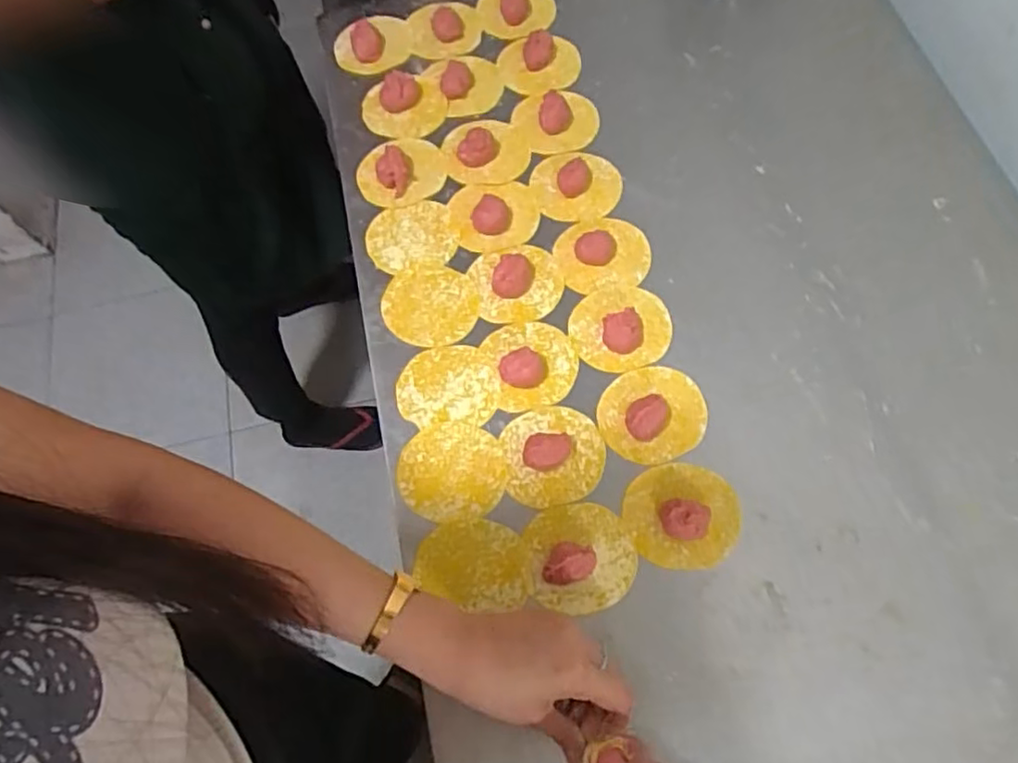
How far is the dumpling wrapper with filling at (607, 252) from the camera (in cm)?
59.3
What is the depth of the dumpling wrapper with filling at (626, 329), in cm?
56.0
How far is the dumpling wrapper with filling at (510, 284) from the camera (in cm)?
58.6
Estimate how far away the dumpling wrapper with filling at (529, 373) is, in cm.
54.8
